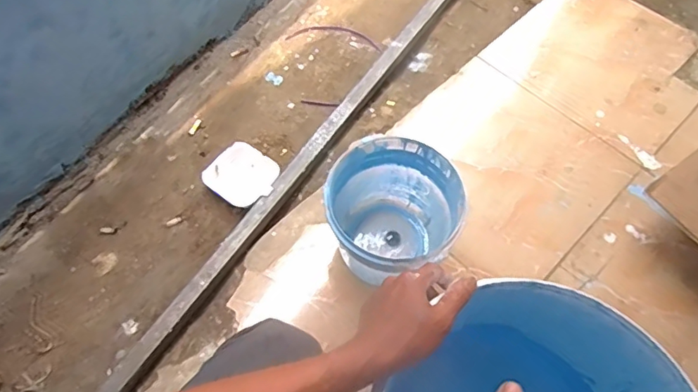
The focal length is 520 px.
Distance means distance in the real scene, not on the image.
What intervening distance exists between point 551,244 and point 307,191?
457 mm

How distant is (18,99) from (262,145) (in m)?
0.447

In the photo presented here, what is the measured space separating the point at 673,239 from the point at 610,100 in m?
0.308

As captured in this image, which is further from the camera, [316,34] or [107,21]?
[316,34]

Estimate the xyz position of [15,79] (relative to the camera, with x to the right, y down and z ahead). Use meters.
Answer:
(-0.548, -0.191, 0.797)

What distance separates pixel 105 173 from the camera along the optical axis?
1.032 m

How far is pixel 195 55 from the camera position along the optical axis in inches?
44.98

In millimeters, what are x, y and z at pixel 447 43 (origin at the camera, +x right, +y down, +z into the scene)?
(228, -360, 1204)

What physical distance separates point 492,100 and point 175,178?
0.680 m

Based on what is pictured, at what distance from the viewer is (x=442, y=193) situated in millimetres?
872

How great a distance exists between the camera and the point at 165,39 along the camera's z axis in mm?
1023

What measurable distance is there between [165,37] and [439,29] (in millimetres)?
633

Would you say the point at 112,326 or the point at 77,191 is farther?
the point at 77,191

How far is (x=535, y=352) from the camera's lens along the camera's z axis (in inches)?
26.78

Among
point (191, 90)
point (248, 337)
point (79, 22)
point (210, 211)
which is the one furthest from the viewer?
point (191, 90)

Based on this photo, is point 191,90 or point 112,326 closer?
point 112,326

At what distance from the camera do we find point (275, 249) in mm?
951

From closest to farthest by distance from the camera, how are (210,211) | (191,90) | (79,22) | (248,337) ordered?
(248,337)
(79,22)
(210,211)
(191,90)

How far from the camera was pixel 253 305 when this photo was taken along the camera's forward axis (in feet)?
3.058

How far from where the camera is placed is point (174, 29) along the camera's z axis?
102.7 centimetres

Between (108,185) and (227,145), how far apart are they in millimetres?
253

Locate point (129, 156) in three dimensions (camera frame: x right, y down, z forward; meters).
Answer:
(-0.461, -0.084, 1.051)

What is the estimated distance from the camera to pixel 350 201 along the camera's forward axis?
3.181 ft
